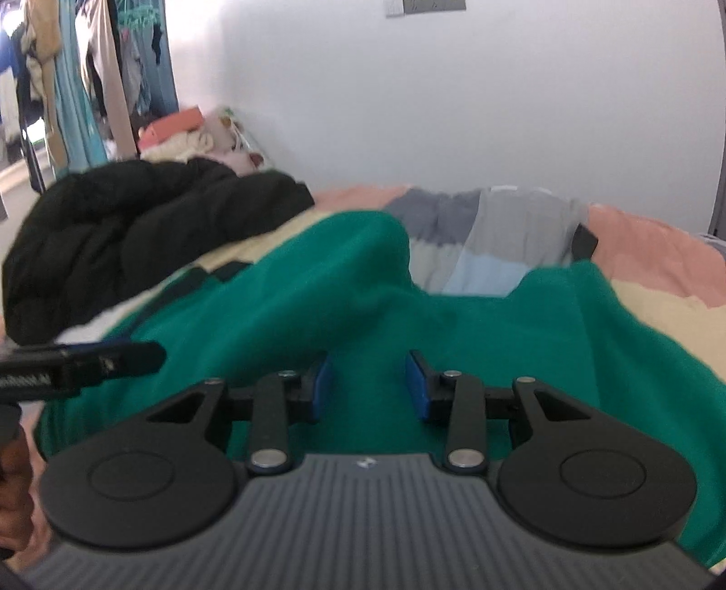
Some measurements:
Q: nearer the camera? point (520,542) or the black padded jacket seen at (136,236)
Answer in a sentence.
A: In the depth comparison of point (520,542) and the black padded jacket seen at (136,236), the closer one is point (520,542).
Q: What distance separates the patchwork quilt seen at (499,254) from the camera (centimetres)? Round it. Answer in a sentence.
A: The patchwork quilt seen at (499,254) lies at roughly 35 cm from the camera.
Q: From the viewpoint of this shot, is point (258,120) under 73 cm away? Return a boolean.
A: false
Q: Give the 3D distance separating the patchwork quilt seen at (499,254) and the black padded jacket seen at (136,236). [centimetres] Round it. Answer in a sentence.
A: The 3D distance between the patchwork quilt seen at (499,254) and the black padded jacket seen at (136,236) comes to 51 cm.
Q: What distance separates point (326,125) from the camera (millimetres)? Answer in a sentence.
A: Along the camera's viewing axis, point (326,125) is 1381 mm out.
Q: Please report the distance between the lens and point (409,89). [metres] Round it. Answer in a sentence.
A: The distance from the camera to point (409,89) is 1.16 m.
